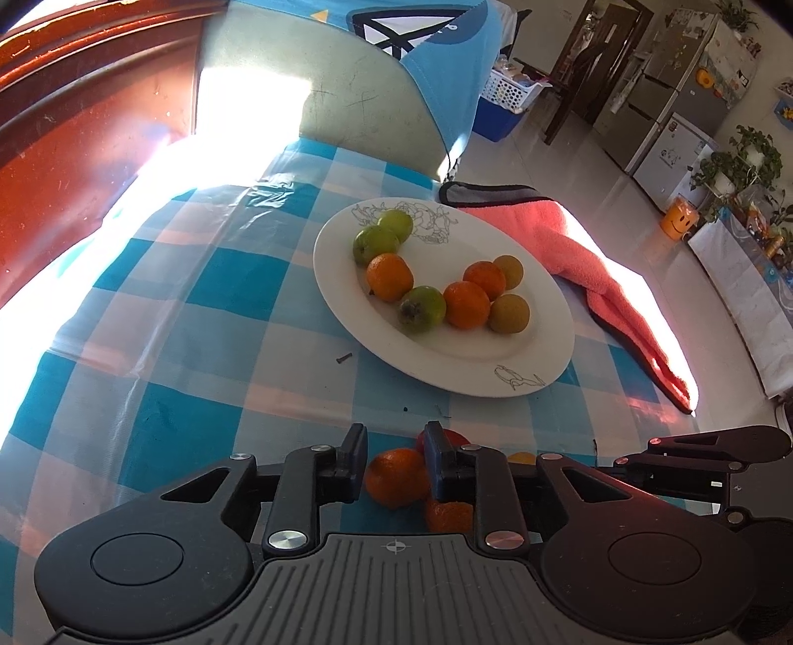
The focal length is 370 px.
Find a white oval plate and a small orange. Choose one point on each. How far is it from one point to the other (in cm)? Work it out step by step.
White oval plate: at (483, 361), depth ~ 22.9 cm
Small orange: at (389, 276), depth ~ 22.8 cm
Gap across the image ~ 7.9 cm
Depth gap = 22.9 - 22.8 = 0.1 cm
Distance = sqrt(gap across the image**2 + depth gap**2) = sqrt(7.9**2 + 0.1**2) = 7.9 cm
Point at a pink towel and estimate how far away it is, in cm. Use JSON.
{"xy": [620, 298], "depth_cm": 29.9}
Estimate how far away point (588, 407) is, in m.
0.248
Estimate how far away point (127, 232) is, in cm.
22.2
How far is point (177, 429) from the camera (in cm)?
15.7
